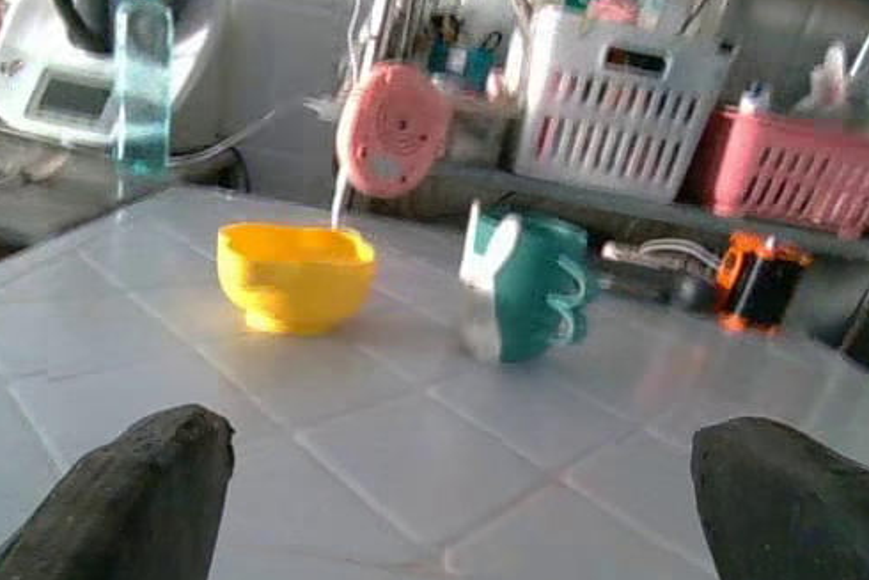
First claim: the blue bottle located at (142, 146) is not nearer the camera than the teal mug. Second claim: the teal mug is not nearer the camera than the blue bottle located at (142, 146). Which is mistaken, the second claim or the first claim?

The second claim.

After rotating the image 360 degrees, is the blue bottle located at (142, 146) on the right or left of the teal mug?

Left.

If the arm was aimed at the blue bottle located at (142, 146) but stopped at the teal mug, on which side of its target did it miss, left or right?

Right.

If someone blew on the yellow bowl located at (300, 279) from the side facing away from the middle of the photo, which way would it drift in the image, left or right?

Right.

Which is nearer to bumping into the bottom border of the picture: the teal mug or the blue bottle located at (142, 146)?

The teal mug.

Trimming the image upward from its lower edge, which of the teal mug or the blue bottle located at (142, 146) is the last to be trimmed off?

The blue bottle.

